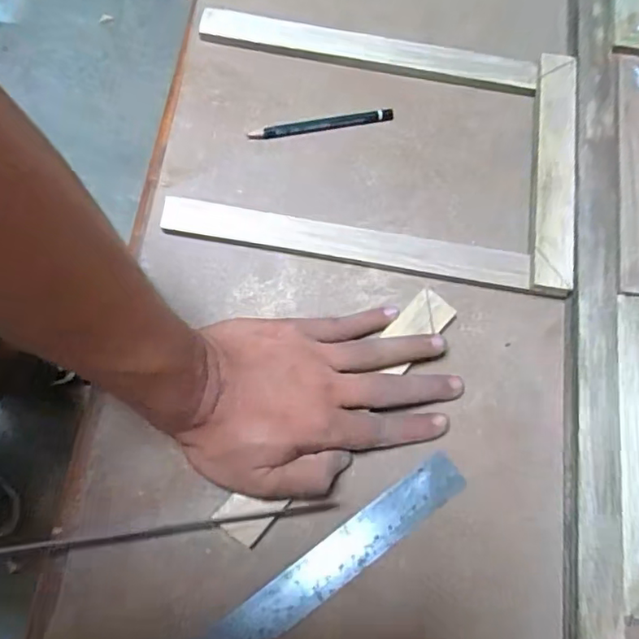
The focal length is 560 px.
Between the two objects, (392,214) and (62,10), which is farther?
(62,10)

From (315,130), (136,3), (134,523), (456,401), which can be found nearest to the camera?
(134,523)

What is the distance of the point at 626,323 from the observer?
1.280ft

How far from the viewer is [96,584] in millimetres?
344

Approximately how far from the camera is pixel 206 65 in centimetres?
43.5

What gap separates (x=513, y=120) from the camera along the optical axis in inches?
17.49

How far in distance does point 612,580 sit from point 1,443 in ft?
3.37

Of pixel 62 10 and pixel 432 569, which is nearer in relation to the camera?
pixel 432 569

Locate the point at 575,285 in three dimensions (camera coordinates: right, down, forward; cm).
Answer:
(18.3, -2.4, 39.8)

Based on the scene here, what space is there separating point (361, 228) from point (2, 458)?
36.30 inches

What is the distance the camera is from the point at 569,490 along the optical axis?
0.36 meters

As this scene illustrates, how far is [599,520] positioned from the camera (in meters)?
0.35

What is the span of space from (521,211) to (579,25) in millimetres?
177

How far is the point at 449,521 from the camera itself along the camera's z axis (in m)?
0.36

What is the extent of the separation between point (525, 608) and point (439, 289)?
214 mm

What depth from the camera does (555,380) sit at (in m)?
0.40

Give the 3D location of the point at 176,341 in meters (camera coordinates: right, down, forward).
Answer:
(-0.078, 0.012, 0.304)

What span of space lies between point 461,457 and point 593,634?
126 millimetres

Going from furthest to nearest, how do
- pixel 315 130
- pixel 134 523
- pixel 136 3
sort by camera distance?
1. pixel 136 3
2. pixel 315 130
3. pixel 134 523

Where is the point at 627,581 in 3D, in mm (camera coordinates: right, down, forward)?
(188, 160, 341)

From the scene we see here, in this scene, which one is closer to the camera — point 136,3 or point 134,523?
point 134,523

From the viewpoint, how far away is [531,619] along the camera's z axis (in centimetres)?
34.9

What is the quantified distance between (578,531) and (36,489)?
3.212 ft
